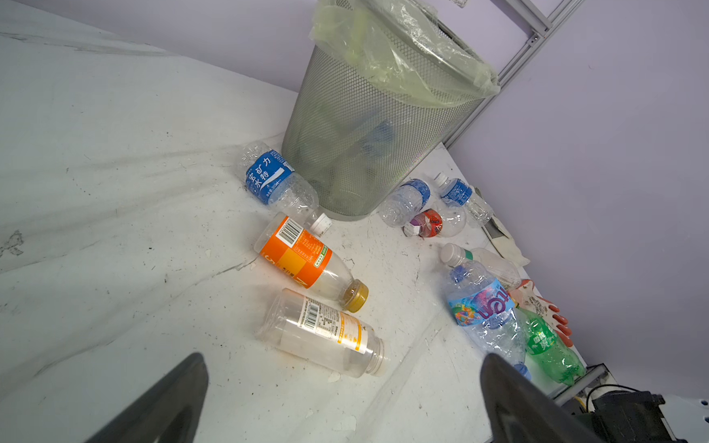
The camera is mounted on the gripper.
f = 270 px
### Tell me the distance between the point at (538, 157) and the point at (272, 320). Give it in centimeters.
82.9 centimeters

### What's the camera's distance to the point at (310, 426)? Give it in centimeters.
29.3 centimeters

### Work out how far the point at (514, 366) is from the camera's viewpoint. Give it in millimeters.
475 millimeters

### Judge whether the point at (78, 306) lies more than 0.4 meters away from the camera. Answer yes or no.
no

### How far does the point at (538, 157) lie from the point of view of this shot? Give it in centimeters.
78.7 centimeters

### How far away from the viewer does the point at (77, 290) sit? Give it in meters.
0.253 meters

